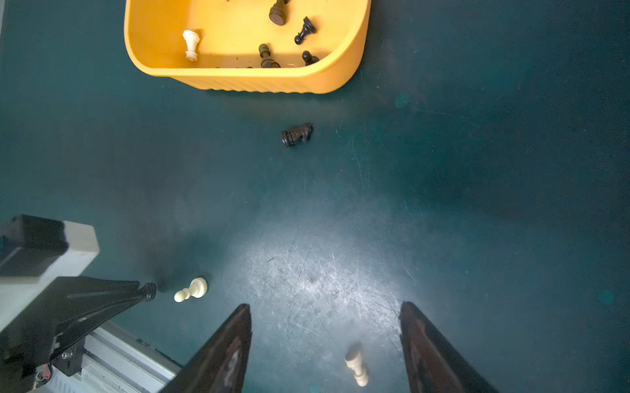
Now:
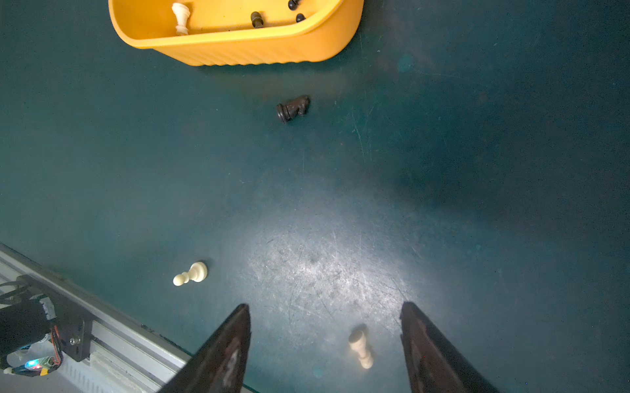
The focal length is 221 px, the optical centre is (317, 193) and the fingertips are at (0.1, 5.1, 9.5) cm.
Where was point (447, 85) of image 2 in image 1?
[439, 121]
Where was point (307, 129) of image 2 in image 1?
[309, 155]
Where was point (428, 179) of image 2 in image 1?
[422, 207]
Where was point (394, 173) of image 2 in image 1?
[390, 200]
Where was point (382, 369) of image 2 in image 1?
[377, 387]
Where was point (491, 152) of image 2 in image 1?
[480, 184]
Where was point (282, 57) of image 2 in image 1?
[287, 88]
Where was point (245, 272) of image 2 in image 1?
[245, 289]
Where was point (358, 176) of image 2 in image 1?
[357, 201]
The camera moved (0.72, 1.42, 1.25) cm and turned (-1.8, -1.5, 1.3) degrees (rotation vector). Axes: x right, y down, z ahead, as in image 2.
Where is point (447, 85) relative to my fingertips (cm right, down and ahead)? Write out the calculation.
In image 1: (439, 121)
Lens distortion: small
With the camera's turn undone = (439, 121) rotated by (1.8, 1.5, -1.3) degrees = (446, 109)
Parallax in y = 109 - 85 = 24 px
Pixels from centre = 109 - 193 = -84 px
Depth = (focal length * move down - pixels from centre * move ahead) / parallax = (221 * 1.42 - (-84) * 1.25) / 24 = (313.82 - (-105)) / 24 = 418.82 / 24 = 17.5 cm
Right of the camera ≈ 10.2 cm
Down from the camera ≈ -8.0 cm
From the fingertips = (right, down, depth) - fingertips = (10.2, -8.0, 17.5) - (0.1, 5.1, 9.5) = (10.1, -13.1, 8.0) cm
Would the fingertips close on that exact spot? no
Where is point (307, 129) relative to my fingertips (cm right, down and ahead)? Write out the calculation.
In image 1: (309, 155)
Lens distortion: small, but non-square pixels can throw off triangulation
Estimated depth ≈ 22.5 cm
Right of the camera ≈ -1.1 cm
Down from the camera ≈ -6.1 cm
From the fingertips = (right, down, depth) - fingertips = (-1.1, -6.1, 22.5) - (0.1, 5.1, 9.5) = (-1.2, -11.2, 13.0) cm
Would the fingertips close on that exact spot? no
